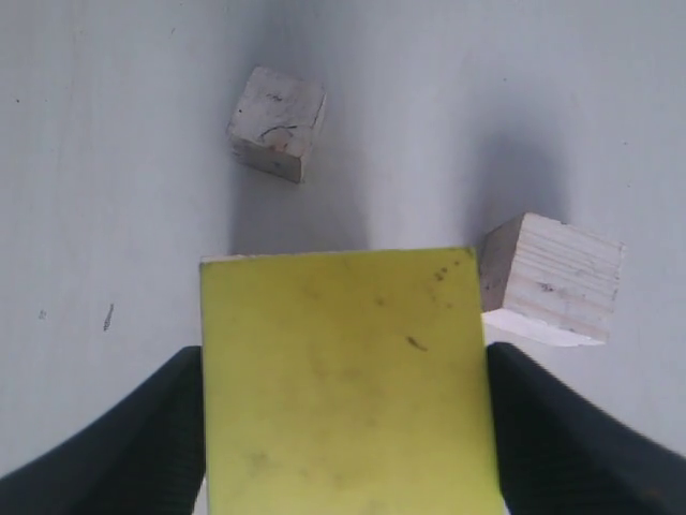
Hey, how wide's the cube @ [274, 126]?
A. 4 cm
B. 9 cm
A
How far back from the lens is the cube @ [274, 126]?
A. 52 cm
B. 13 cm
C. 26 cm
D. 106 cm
C
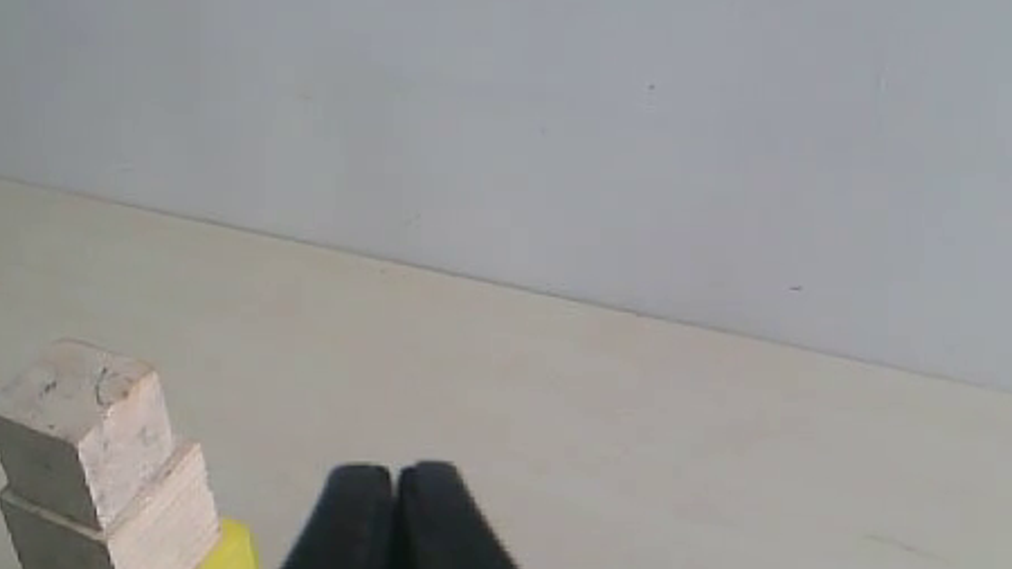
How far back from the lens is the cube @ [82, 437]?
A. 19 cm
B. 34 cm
B
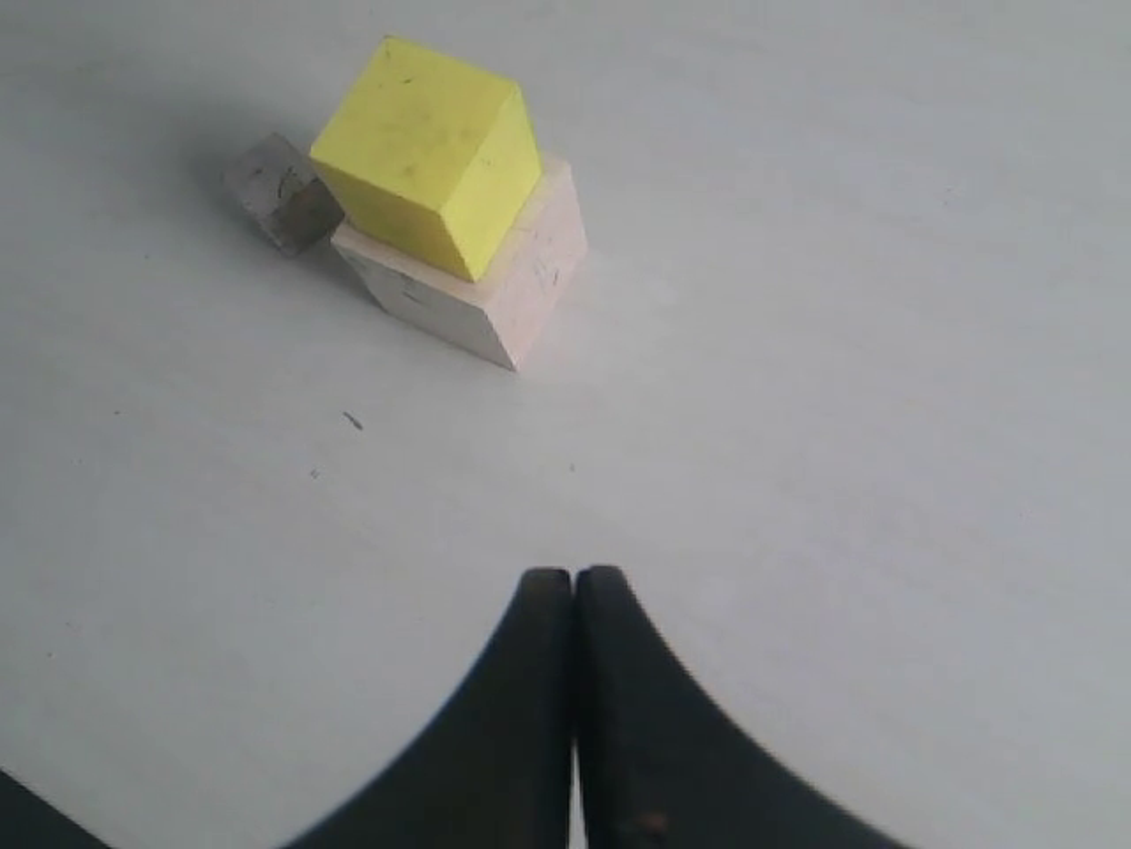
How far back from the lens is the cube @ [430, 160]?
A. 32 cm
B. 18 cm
A
